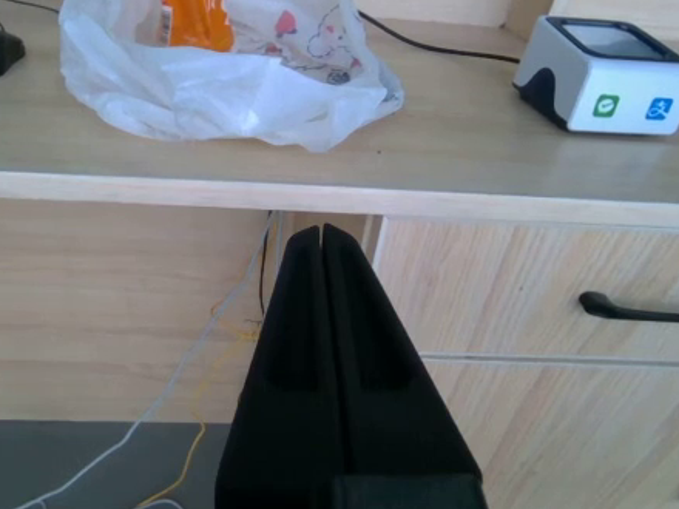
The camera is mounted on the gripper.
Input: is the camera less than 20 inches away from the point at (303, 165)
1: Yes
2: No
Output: 1: Yes
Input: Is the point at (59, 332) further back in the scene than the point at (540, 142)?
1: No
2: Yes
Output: 2: Yes
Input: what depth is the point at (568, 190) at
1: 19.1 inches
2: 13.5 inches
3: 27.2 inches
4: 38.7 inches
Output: 2: 13.5 inches
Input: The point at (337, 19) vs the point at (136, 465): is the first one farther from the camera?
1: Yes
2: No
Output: 2: No
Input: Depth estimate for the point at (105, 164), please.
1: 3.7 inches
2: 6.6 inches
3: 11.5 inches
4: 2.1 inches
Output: 3: 11.5 inches
